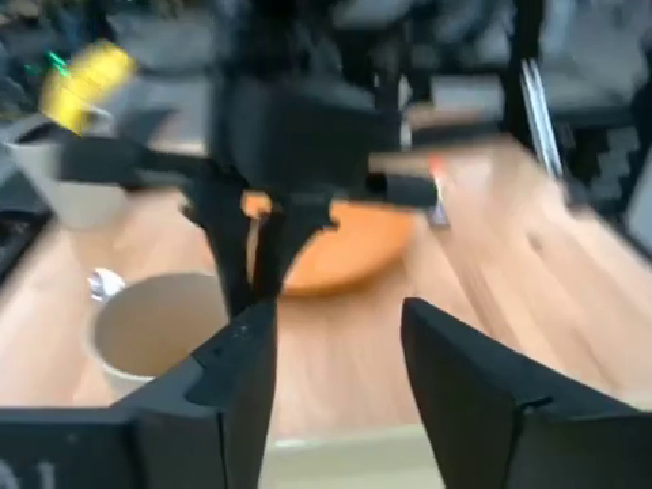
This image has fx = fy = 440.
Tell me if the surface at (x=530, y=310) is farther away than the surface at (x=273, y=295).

Yes.

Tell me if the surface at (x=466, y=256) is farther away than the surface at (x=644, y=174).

No.

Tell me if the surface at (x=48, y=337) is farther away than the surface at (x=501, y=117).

No.

